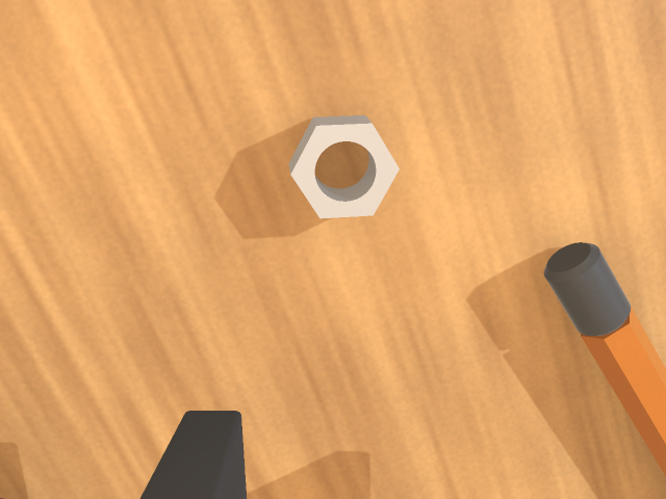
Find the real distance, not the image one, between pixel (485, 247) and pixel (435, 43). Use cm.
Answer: approximately 3.2 centimeters
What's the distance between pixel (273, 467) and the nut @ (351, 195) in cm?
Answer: approximately 4.9 centimeters
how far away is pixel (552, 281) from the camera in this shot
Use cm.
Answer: approximately 10.8 centimeters
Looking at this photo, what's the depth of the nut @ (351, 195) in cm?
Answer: approximately 10.3 centimeters
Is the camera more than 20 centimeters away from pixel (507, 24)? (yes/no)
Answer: no
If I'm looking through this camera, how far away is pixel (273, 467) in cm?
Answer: approximately 12.2 centimeters
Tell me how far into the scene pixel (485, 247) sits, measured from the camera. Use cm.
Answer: approximately 11.2 centimeters
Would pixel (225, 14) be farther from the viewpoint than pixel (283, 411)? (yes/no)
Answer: no
